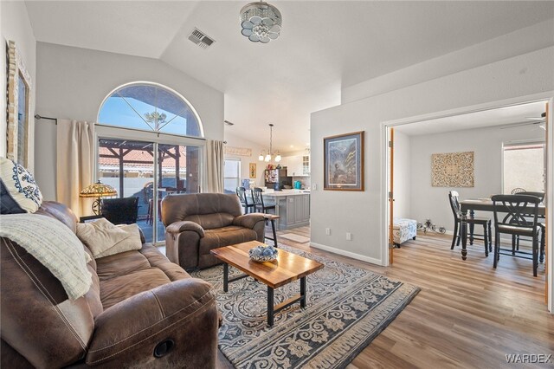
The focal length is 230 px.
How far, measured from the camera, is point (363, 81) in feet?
12.6

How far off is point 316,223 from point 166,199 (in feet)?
8.19

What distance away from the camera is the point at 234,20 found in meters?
3.12

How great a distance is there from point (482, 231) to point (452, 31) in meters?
4.02

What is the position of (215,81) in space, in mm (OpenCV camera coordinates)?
(-1243, -2090, 4738)

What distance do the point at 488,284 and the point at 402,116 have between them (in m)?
2.24

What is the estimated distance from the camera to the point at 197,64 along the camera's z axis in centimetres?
425

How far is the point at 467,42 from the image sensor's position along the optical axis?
2.83 m

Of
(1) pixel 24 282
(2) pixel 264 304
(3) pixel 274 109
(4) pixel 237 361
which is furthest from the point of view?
(3) pixel 274 109

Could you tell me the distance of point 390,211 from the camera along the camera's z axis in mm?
3355

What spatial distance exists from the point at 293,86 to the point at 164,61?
2447 millimetres

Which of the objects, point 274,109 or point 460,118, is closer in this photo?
point 460,118

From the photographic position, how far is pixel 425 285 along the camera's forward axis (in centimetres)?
268

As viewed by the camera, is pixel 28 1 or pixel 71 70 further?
pixel 71 70

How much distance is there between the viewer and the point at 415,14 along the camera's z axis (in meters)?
2.56

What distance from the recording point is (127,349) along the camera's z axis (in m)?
0.92

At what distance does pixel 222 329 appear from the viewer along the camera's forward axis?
1.88 meters

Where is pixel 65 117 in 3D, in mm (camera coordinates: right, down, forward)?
(-3167, -1004, 3480)

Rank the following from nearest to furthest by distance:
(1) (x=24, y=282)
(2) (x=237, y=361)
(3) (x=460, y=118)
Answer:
(1) (x=24, y=282)
(2) (x=237, y=361)
(3) (x=460, y=118)

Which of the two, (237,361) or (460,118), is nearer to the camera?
(237,361)

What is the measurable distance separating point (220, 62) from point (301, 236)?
12.3 ft

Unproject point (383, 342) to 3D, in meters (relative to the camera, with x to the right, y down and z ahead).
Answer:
(0.80, 1.20, 1.76)

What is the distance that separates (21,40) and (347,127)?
13.4 feet
